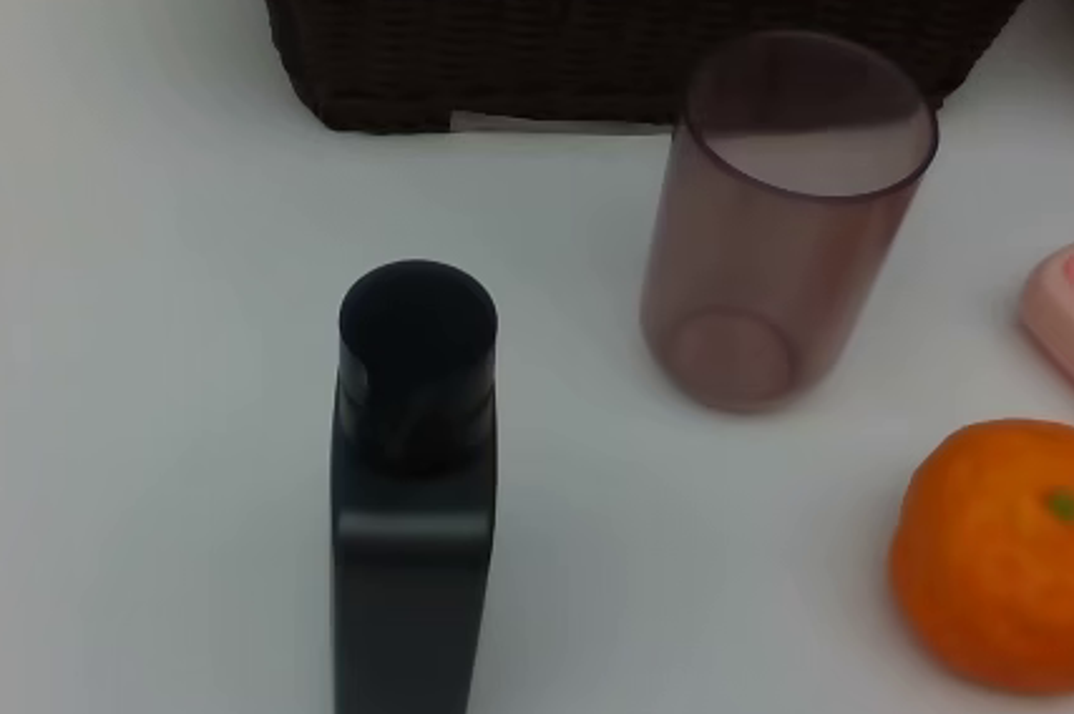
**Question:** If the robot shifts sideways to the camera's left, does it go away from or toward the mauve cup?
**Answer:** away from

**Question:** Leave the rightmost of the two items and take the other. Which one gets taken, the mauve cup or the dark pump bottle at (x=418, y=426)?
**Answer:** the dark pump bottle

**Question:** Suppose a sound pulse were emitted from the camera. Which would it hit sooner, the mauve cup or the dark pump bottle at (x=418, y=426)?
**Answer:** the dark pump bottle

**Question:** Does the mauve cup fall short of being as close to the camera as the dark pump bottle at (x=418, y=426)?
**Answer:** yes

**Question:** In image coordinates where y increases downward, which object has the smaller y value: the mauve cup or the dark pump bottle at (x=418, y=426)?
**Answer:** the mauve cup

